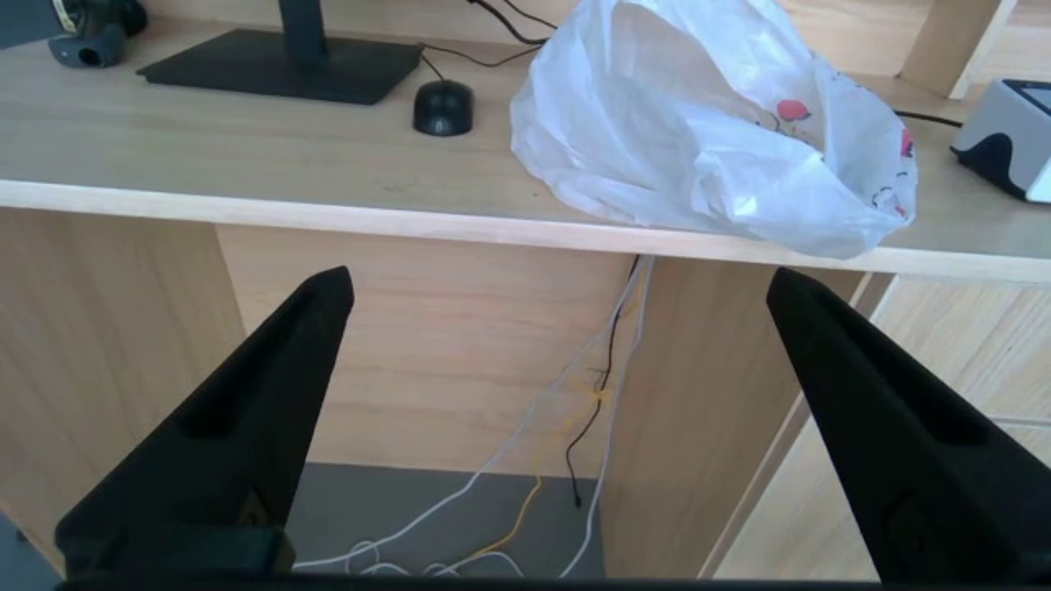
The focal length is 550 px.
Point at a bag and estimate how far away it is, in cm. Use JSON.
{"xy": [708, 117], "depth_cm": 26.0}
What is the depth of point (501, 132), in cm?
46.5
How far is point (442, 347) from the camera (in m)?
1.04
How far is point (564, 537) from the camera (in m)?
1.17
